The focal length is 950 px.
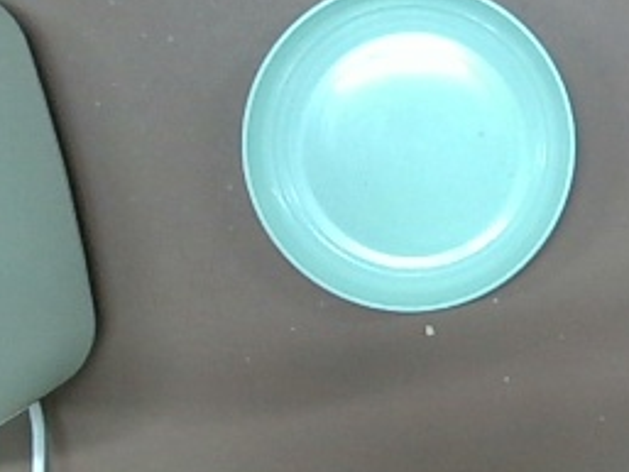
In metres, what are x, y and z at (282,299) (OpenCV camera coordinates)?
(-0.018, 0.040, 0.612)

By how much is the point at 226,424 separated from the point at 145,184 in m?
0.16

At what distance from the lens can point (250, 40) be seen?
1.940ft

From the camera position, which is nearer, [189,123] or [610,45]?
[610,45]

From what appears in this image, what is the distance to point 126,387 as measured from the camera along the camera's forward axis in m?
0.64

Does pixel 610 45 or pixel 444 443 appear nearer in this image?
pixel 610 45

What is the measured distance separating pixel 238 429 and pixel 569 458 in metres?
0.21

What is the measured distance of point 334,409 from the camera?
617mm

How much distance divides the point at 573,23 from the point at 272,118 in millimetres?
192

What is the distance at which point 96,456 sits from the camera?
0.65m

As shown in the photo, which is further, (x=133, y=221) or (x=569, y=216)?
(x=133, y=221)

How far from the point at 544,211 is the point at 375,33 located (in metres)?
0.15

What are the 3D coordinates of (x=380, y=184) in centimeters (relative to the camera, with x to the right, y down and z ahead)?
(4.2, -3.2, 58.4)

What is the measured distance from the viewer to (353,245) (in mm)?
591

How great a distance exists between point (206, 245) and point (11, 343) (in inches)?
5.60

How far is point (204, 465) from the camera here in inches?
25.02

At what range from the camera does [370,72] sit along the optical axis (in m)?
0.57

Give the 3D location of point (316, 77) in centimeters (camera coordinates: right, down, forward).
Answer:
(0.3, -9.6, 57.7)

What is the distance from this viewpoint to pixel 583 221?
57.4 cm

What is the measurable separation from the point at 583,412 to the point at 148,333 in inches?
11.06

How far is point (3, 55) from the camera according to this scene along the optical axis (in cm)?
56.4
